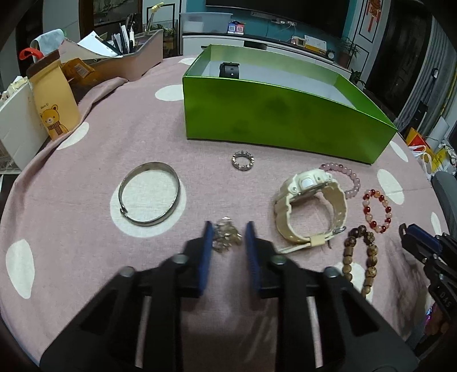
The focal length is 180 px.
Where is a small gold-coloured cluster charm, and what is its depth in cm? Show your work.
Position in the image: (227, 237)
Opposite edges: (218, 220), (230, 247)
Apparent span = √((230 - 218)² + (247 - 220)²) = 30 px
Physical span ≈ 2.3 cm
Depth = focal length × physical span / apparent span = 180 × 2.3 / 30 = 13.8 cm
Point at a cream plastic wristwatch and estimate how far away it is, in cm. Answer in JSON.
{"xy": [311, 210], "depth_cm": 14.9}
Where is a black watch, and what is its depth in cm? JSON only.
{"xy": [229, 69], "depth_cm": 18.7}
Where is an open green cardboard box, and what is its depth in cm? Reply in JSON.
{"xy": [283, 126], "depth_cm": 17.1}
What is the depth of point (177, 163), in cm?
16.7
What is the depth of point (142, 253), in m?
0.112
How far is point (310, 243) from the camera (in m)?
0.111
